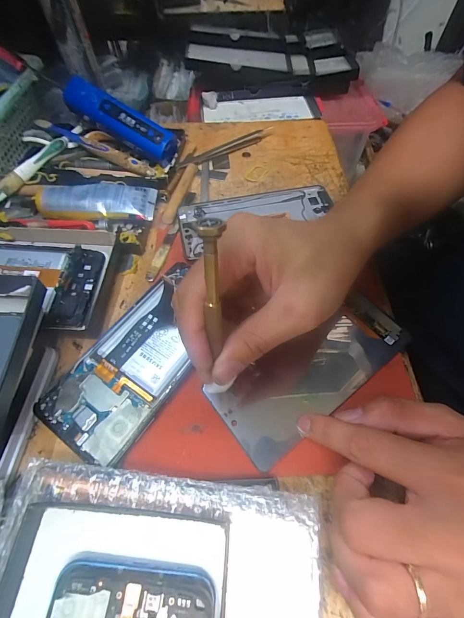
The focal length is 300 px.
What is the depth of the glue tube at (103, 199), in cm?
30.1
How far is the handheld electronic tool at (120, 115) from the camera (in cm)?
34.9
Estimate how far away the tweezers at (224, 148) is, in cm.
38.5
